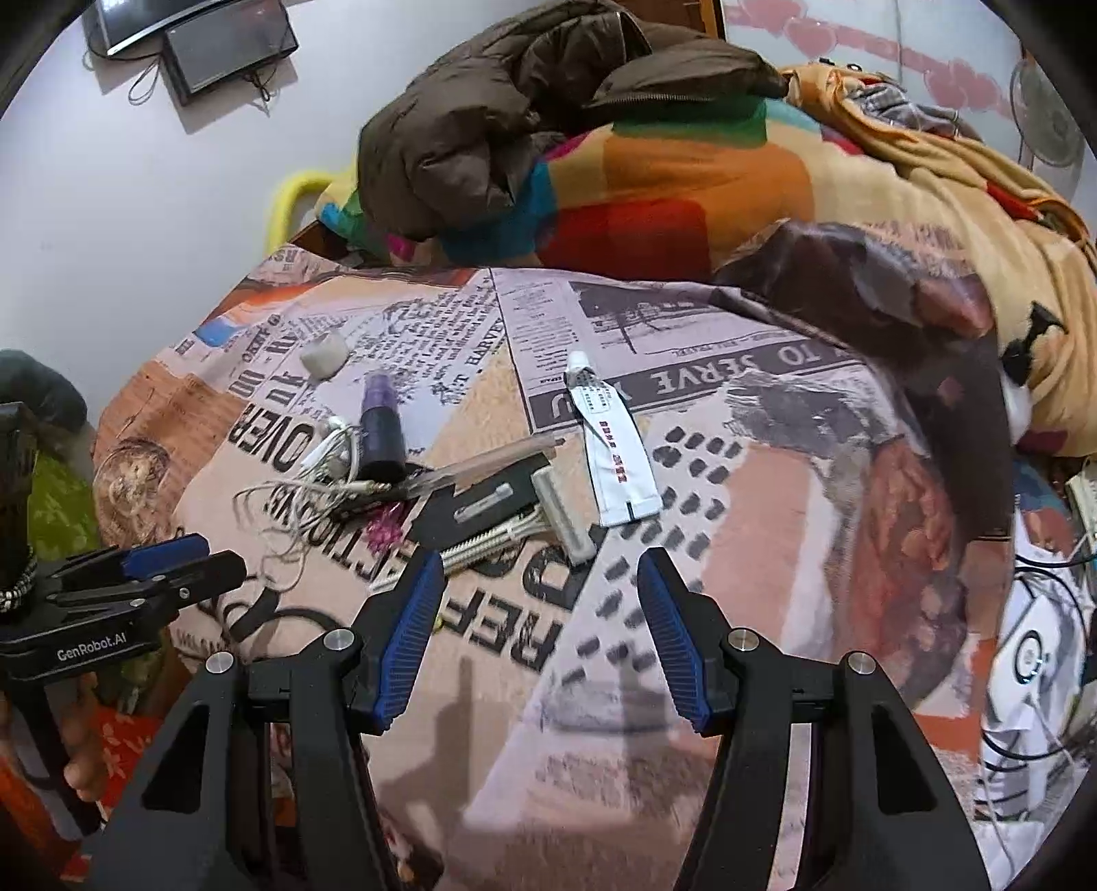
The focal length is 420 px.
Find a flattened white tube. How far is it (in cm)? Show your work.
Position in the image: (611, 446)
Edge pixels: (584, 442), (637, 429)
Apparent size = √((637 - 584)² + (442 - 429)²) = 55 px
True size ≈ 2.7 cm
Distance = focal length × true size / apparent size = 420 × 2.7 / 55 = 20.6 cm
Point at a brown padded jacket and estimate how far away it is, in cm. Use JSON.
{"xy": [508, 117], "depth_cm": 28.1}
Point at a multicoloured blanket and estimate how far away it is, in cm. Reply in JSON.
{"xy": [686, 199], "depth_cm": 29.6}
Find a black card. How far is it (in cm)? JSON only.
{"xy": [480, 508], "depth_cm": 20.4}
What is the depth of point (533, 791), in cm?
12.6
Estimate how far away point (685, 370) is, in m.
0.227
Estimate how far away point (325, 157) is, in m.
1.028
